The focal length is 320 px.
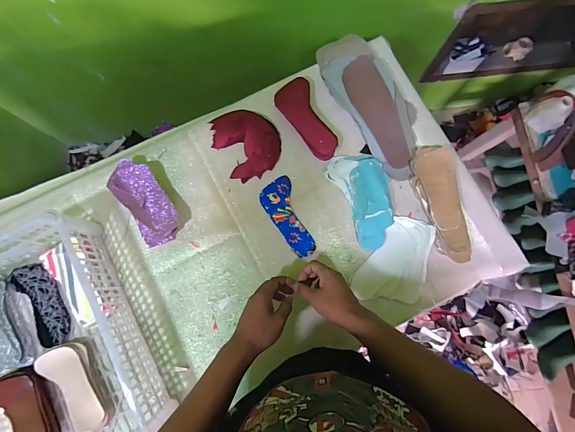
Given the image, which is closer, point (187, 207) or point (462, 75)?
point (187, 207)

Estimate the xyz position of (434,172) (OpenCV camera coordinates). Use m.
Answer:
(0.305, -0.090, 0.664)

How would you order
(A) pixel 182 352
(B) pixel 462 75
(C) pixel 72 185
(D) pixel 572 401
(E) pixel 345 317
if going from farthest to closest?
(B) pixel 462 75 → (D) pixel 572 401 → (C) pixel 72 185 → (A) pixel 182 352 → (E) pixel 345 317

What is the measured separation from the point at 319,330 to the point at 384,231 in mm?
244

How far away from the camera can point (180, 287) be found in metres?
0.671

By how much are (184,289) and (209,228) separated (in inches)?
5.43

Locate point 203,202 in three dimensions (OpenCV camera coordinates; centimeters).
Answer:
(-18.4, -3.0, 70.3)

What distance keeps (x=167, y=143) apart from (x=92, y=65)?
522 millimetres

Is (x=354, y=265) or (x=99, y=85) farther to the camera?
(x=99, y=85)

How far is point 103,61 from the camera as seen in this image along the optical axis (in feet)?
3.228

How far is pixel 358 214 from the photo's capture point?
674mm

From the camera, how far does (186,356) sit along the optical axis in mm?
647

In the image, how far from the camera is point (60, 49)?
92.2 centimetres

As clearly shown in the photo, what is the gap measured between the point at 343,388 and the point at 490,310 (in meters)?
1.213

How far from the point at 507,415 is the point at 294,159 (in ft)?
1.808

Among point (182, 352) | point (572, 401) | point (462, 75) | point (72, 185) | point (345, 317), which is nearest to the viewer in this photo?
point (345, 317)

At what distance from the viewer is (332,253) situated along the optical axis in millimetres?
685

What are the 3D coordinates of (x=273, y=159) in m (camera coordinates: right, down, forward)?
(-0.031, -0.126, 0.710)

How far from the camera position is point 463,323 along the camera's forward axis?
51.22 inches

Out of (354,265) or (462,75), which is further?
(462,75)

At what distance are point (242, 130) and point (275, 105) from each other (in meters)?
0.093

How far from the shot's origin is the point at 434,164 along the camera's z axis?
664mm

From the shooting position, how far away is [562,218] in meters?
0.784
